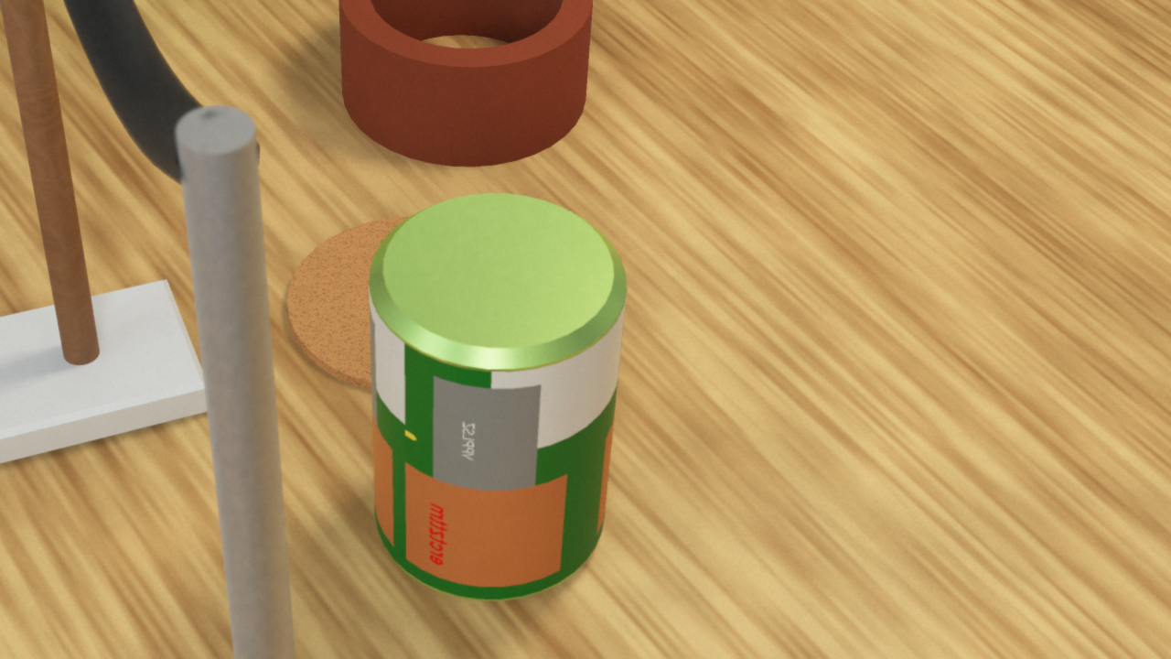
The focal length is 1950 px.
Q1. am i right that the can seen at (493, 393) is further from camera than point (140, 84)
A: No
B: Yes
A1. B: Yes

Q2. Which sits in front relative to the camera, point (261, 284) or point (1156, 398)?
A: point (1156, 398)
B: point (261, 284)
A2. B: point (261, 284)

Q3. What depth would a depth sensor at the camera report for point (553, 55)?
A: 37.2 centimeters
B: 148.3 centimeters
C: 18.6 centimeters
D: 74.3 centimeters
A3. D: 74.3 centimeters

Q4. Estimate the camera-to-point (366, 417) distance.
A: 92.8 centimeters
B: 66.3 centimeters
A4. B: 66.3 centimeters

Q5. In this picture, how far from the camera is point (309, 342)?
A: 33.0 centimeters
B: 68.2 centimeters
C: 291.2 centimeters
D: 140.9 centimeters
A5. B: 68.2 centimeters

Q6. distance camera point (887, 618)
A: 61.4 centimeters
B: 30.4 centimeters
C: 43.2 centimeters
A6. A: 61.4 centimeters

